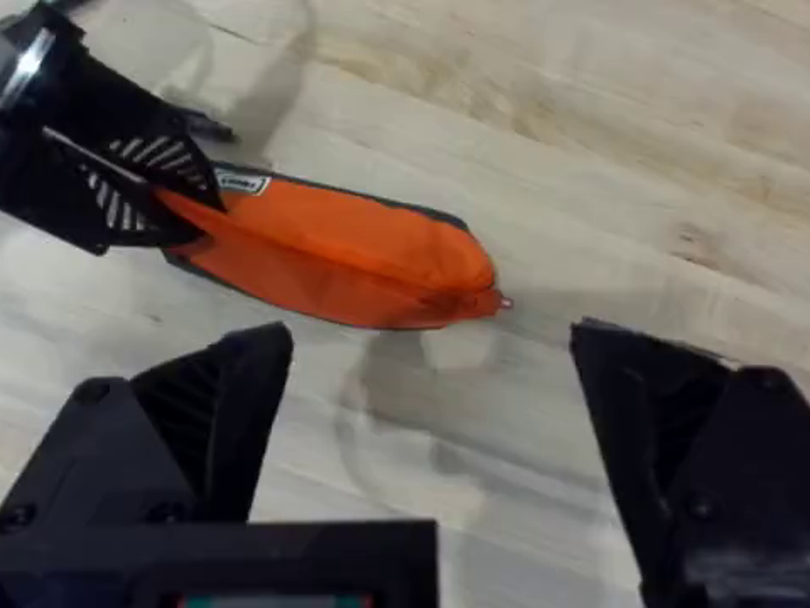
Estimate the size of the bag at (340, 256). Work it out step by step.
True span ~ 18.7 cm
Edges: (192, 222), (499, 293)
Apparent span = sqrt((499 - 192)**2 + (293 - 222)**2) = 315 px
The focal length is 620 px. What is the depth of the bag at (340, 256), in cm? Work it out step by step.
Depth = focal length * true span / apparent span = 620 * 18.7 / 315 = 36.8 cm
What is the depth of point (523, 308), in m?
0.443
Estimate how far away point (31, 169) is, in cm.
29.1
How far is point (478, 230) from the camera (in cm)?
44.3
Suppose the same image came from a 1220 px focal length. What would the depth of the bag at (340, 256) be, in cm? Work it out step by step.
Depth = focal length * true span / apparent span = 1220 * 18.7 / 315 = 72.4 cm
